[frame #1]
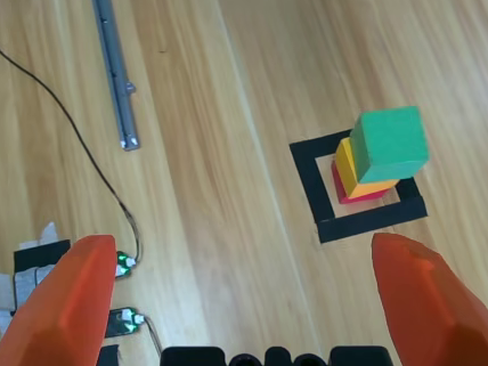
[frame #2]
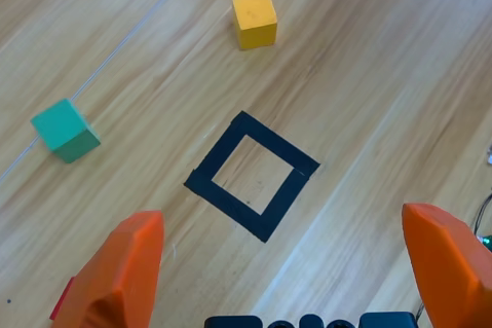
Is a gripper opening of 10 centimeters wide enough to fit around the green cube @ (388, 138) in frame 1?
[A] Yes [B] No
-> A
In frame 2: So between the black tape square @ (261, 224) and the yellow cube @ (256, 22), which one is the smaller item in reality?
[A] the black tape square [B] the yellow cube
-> B
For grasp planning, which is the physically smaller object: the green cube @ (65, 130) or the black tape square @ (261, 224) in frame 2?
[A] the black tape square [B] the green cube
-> B
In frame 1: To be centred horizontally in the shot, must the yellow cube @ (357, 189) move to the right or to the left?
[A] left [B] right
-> A
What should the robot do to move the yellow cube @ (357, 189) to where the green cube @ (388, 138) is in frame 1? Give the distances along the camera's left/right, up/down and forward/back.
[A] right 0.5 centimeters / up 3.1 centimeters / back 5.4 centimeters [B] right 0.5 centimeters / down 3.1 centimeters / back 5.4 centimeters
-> A
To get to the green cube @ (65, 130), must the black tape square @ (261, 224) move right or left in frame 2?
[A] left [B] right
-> A
